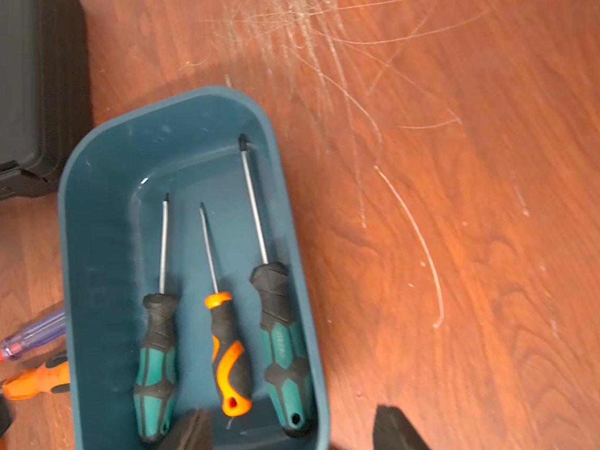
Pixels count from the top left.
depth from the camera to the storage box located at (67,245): 25.0cm.
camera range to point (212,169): 29.8cm.
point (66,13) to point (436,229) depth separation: 8.8cm.
